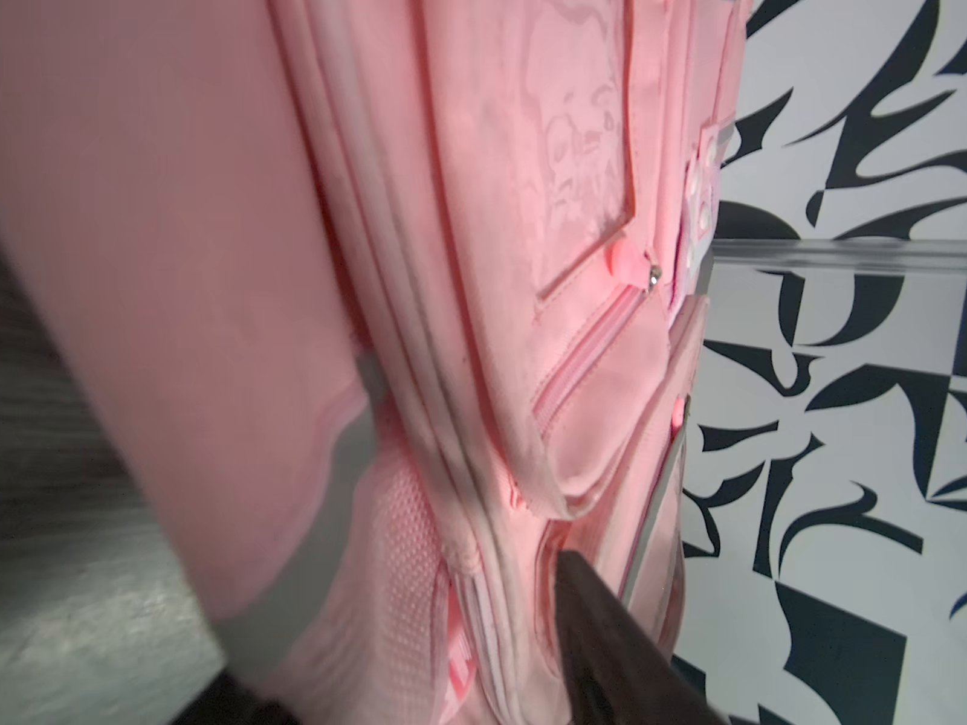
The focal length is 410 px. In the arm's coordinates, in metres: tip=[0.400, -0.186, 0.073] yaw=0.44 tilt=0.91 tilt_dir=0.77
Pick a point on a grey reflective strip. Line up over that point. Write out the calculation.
Grey reflective strip: pixel (256, 635)
Going straight down, the gripper lands at: (302, 496)
Error right in the image ≈ -0.041 m
Error up in the image ≈ 0.018 m, ignoring height (the point only appears below the landing spot because of the viewpoint)
Image right, in the arm's axes = (cos(yaw), sin(yaw)) = (cos(0.44), sin(0.44)) = (0.905, 0.426)
Image up, in the arm's axes = (-sin(yaw), cos(yaw)) = (-0.426, 0.905)
Move = error right · image right + error up · image up = -0.041 · (0.905, 0.426) + 0.018 · (-0.426, 0.905) = (-0.045, -0.001) m
Goal = tip + move = (0.400, -0.186) + (-0.045, -0.001) = (0.355, -0.187) m
Distance to move = √((-0.045)² + (-0.001)²) = 0.045 m
Lined up before moving (within 0.02 m)? 0.045 ≥ 0.02, so no
